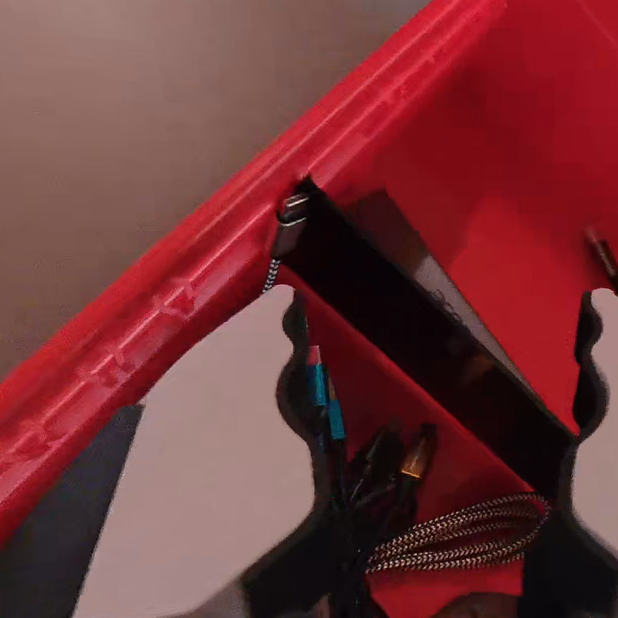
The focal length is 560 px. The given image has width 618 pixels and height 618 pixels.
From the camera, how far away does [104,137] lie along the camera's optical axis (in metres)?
0.240

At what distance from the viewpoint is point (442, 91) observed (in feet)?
0.875

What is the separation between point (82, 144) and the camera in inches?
9.38

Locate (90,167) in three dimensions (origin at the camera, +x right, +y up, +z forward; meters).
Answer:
(-0.075, 0.053, 0.237)

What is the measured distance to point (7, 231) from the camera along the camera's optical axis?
0.229 m

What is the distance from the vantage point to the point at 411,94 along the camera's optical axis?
20.7 centimetres

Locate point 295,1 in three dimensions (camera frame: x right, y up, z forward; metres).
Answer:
(-0.001, 0.138, 0.264)

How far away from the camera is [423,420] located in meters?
0.242

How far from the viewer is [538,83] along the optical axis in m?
0.237

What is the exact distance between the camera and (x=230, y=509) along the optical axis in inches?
3.02

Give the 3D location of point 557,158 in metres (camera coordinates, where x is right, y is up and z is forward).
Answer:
(0.124, 0.075, 0.257)

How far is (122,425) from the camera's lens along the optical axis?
3.73 inches
